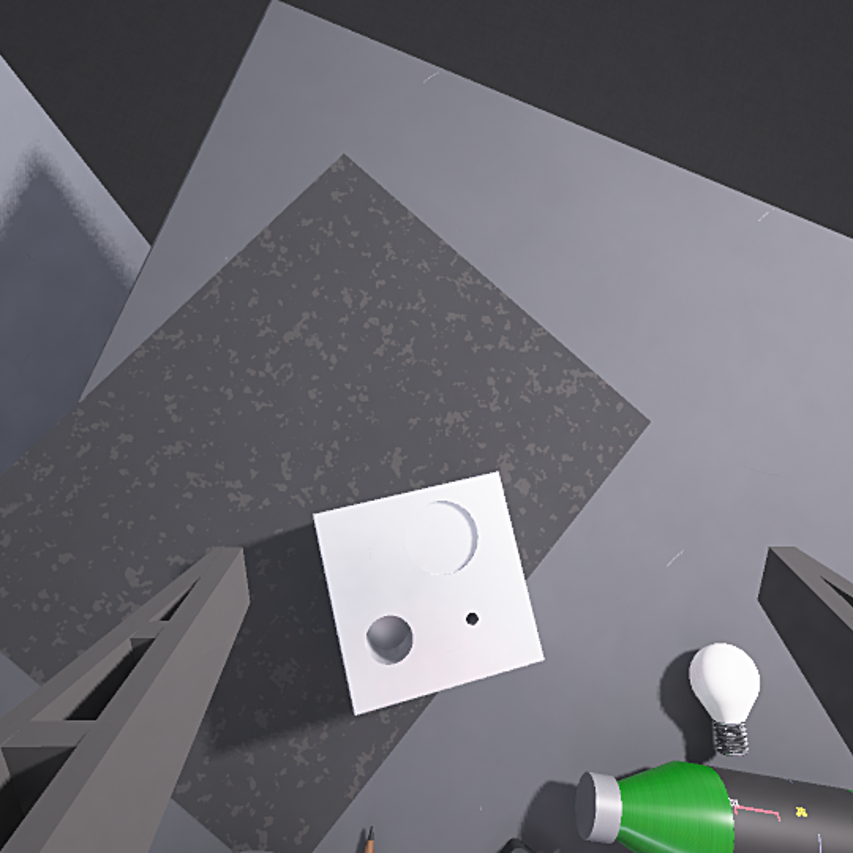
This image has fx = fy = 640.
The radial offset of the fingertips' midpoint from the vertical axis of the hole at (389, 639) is 4.1 cm.
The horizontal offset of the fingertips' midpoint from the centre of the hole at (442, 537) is 0.8 cm.
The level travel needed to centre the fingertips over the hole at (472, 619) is 3.6 cm.
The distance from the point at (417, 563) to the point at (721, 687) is 18.3 cm.
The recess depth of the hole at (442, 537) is 0.3 cm.
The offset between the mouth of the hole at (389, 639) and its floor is 3.8 cm.
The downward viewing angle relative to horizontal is 80°.
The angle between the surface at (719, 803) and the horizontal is 40°.
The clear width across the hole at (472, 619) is 0.6 cm.
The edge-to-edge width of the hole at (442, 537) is 3.3 cm.
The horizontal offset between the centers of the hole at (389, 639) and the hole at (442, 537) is 4.8 cm.
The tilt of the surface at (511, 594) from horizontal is 0°.
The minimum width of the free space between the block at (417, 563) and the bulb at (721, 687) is 10.3 cm.
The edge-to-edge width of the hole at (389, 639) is 2.0 cm.
